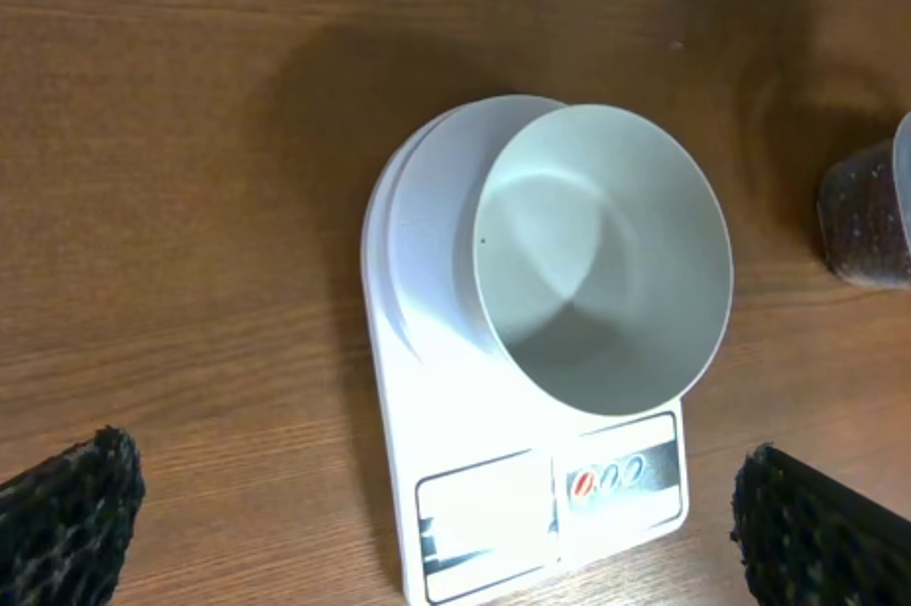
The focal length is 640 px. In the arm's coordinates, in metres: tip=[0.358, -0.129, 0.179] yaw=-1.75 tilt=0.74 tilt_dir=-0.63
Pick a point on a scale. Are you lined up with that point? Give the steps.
Scale: pixel (538, 484)
Spot straight below the gripper: (279, 410)
Gap right in the image ~ 0.115 m
Gap up in the image ~ -0.033 m
Image right, in the arm's axes = (cos(yaw), sin(yaw)) = (cos(-1.75), sin(-1.75)) = (-0.178, -0.984)
Image up, in the arm's axes = (-sin(yaw), cos(yaw)) = (0.984, -0.178)
Move = gap right * image right + gap up * image up = 0.115 * (-0.178, -0.984) + (-0.033) * (0.984, -0.178) = (-0.053, -0.107) m
New position = tip + move = (0.358, -0.129) + (-0.053, -0.107) = (0.305, -0.236) m
Length of the move = sqrt((-0.053)**2 + (-0.107)**2) = 0.119 m
Lined up (within 0.02 m)? 0.119 >= 0.02, so no
